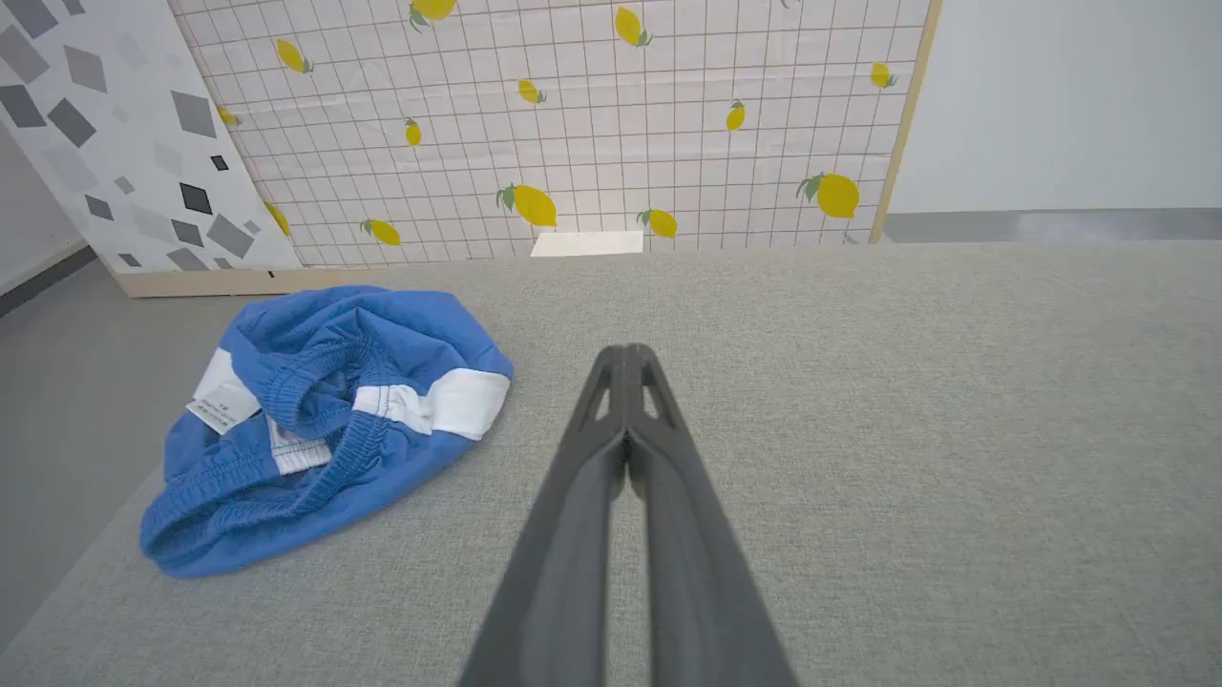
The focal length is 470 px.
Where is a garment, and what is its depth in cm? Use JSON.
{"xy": [370, 365], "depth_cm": 28.1}
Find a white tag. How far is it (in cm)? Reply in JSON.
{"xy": [226, 404], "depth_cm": 25.8}
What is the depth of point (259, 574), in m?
0.221
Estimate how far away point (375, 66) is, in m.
0.792
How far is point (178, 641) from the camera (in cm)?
20.1
